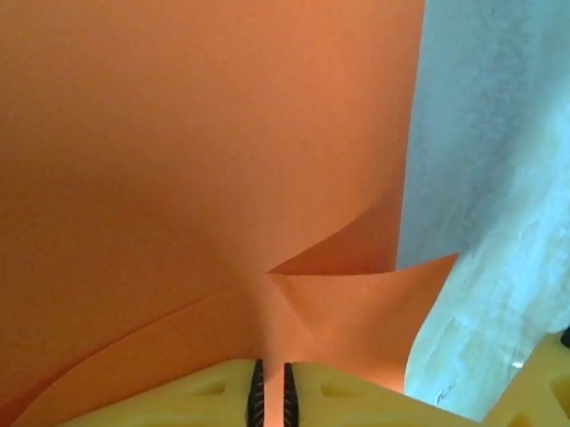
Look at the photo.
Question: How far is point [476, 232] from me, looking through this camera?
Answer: Approximately 16.6cm.

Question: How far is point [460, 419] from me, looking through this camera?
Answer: Approximately 7.2cm.

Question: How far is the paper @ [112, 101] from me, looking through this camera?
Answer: Approximately 6.2cm.

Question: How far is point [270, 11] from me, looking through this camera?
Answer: Approximately 7.6cm.

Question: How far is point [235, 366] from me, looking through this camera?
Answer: Approximately 8.7cm.

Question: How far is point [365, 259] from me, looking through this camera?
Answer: Approximately 11.4cm.

